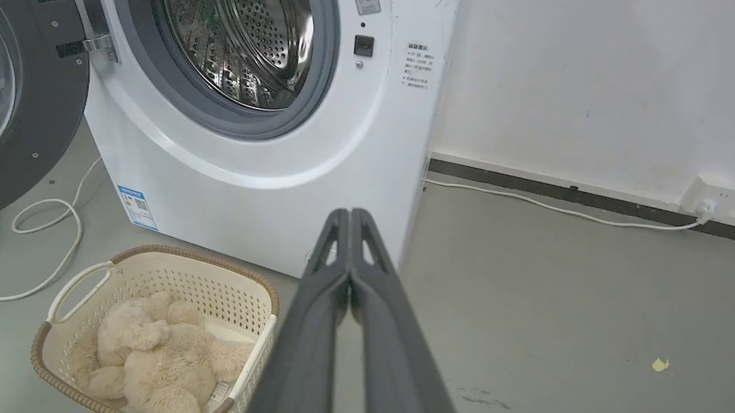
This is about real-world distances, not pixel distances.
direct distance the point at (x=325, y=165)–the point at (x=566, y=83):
65.4 centimetres
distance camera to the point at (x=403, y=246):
54.9 centimetres
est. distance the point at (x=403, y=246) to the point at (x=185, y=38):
50.0 centimetres
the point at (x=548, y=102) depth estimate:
86.5 centimetres
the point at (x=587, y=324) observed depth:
70.9 centimetres
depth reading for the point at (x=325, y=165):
50.7 centimetres
